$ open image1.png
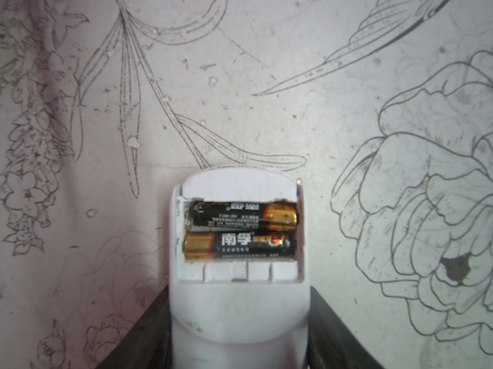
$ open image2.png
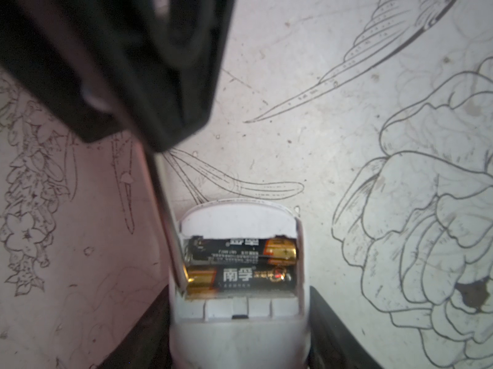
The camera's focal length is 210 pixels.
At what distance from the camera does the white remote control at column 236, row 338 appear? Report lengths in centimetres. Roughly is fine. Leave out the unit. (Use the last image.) 8
